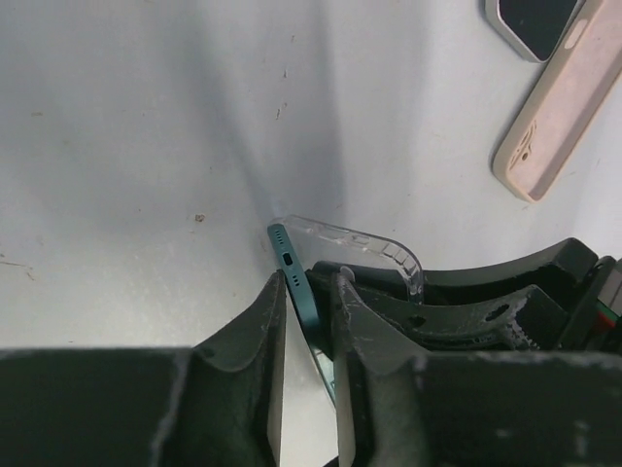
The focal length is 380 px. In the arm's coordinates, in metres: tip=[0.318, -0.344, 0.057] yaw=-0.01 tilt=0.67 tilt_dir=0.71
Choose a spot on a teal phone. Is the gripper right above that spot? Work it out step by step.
Teal phone: pixel (293, 277)
Where the gripper would land: (271, 246)
Offset right in the image ~ 0.000 m
Offset up in the image ~ -0.006 m
Image right, in the arm's axes = (cos(yaw), sin(yaw)) = (cos(-0.01), sin(-0.01)) = (1.000, -0.010)
Image up, in the arm's axes = (-sin(yaw), cos(yaw)) = (0.010, 1.000)
Move = offset right * image right + offset up * image up = 0.000 * (1.000, -0.010) + (-0.006) * (0.010, 1.000) = (0.000, -0.006) m
Goal = tip + move = (0.318, -0.344) + (0.000, -0.006) = (0.318, -0.350) m
Distance to move = sqrt(0.000**2 + (-0.006)**2) = 0.006 m
Lined up (within 0.02 m)? 0.006 < 0.02, so yes
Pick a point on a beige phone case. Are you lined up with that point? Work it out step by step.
Beige phone case: pixel (554, 117)
Where the gripper would land: (271, 246)
Offset right in the image ~ 0.233 m
Offset up in the image ~ 0.036 m
Image right, in the arm's axes = (cos(yaw), sin(yaw)) = (cos(-0.01), sin(-0.01)) = (1.000, -0.010)
Image up, in the arm's axes = (-sin(yaw), cos(yaw)) = (0.010, 1.000)
Move = offset right * image right + offset up * image up = 0.233 * (1.000, -0.010) + 0.036 * (0.010, 1.000) = (0.233, 0.034) m
Goal = tip + move = (0.318, -0.344) + (0.233, 0.034) = (0.551, -0.310) m
Distance to move = sqrt(0.233**2 + 0.034**2) = 0.235 m
Lined up (within 0.02 m)? 0.235 >= 0.02, so no
